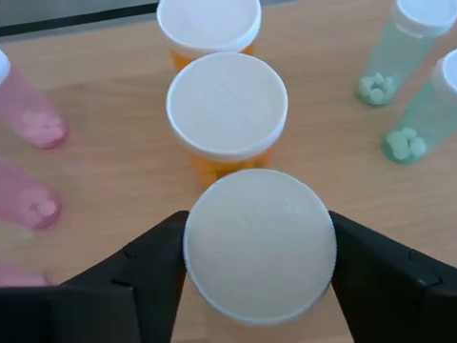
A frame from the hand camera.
The scene depth at the white cap at pixel (261, 234) is 9.2 cm.
Measured across, the white cap at pixel (261, 234) comes to 4.6 cm.
